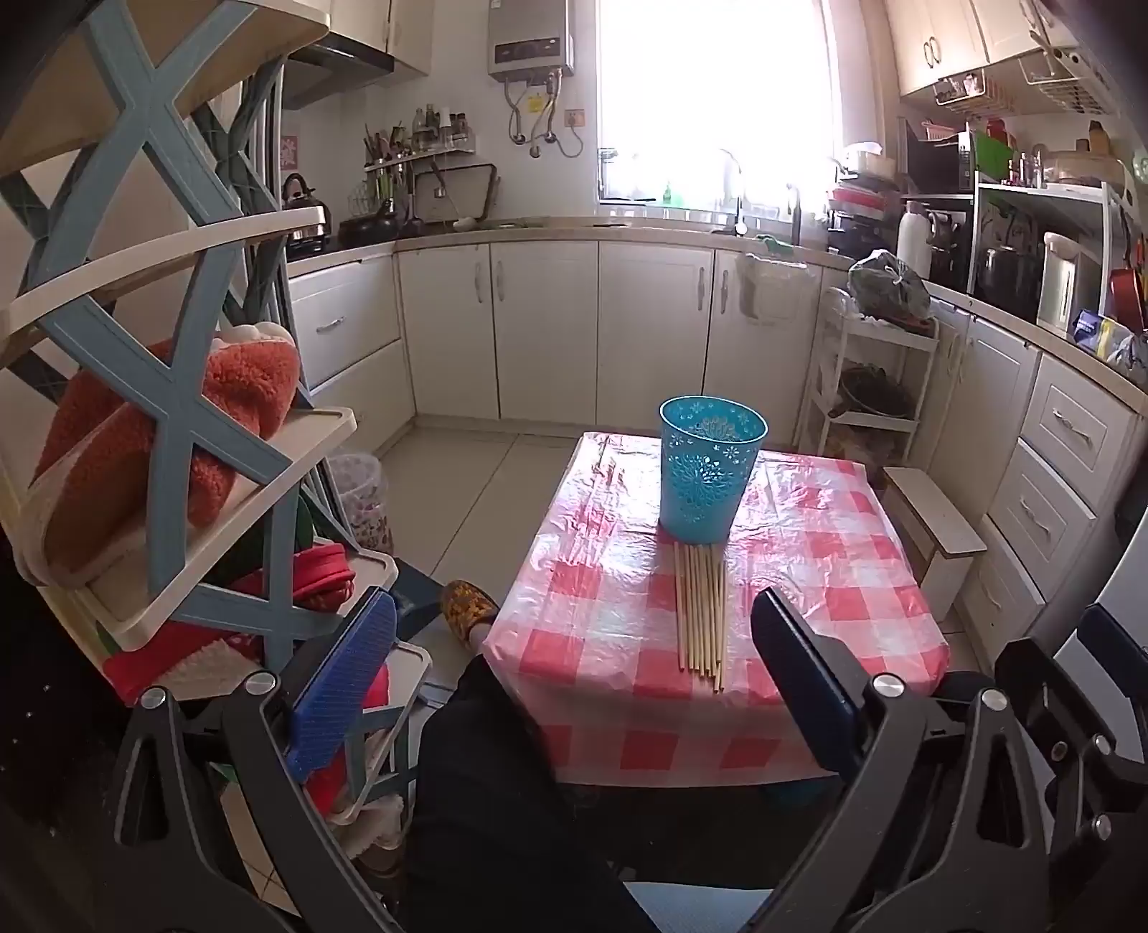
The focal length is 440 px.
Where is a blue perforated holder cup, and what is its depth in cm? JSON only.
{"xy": [723, 458], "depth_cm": 47.2}
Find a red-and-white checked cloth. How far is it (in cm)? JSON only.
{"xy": [583, 636], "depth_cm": 42.4}
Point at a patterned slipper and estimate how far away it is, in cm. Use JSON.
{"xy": [464, 603], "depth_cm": 90.2}
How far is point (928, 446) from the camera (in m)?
1.06
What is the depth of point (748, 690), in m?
0.36
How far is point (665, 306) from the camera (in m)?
1.35
